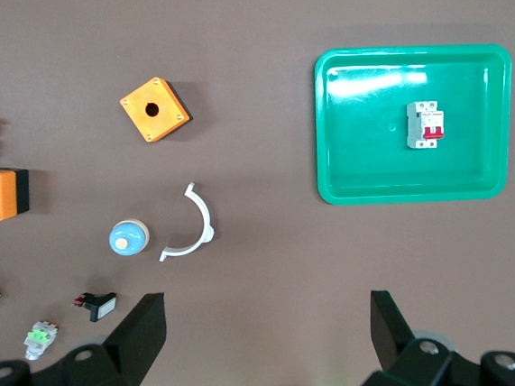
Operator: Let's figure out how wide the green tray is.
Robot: That'd be about 13.0 in.
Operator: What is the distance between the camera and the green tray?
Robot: 23.9 in or so.
